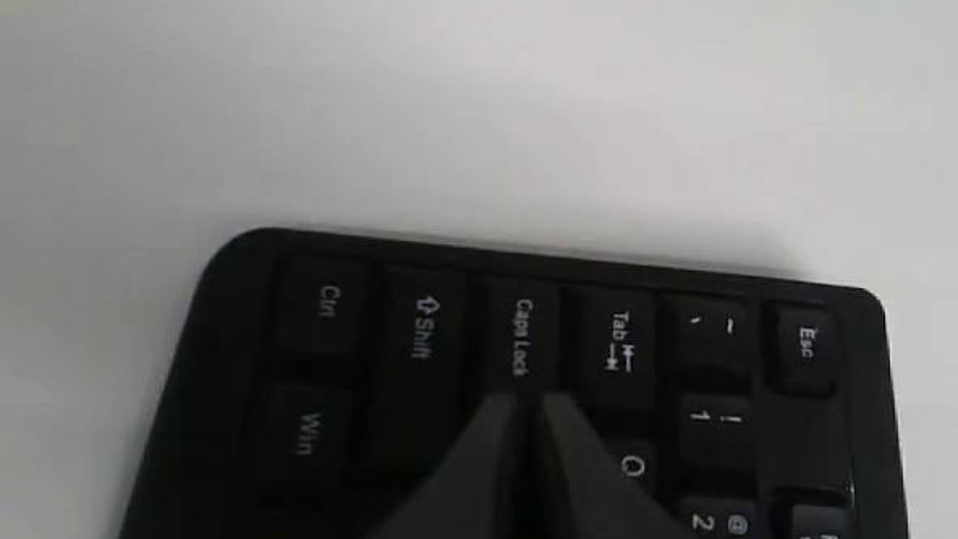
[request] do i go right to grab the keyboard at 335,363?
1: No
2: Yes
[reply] 1: No
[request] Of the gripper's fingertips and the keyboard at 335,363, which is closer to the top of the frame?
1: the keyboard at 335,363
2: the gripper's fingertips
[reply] 1: the keyboard at 335,363
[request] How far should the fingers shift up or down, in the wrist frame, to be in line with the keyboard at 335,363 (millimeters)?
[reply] Up 5 mm
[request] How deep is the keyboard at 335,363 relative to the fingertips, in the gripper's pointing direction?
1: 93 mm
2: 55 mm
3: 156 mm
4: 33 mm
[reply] 4: 33 mm
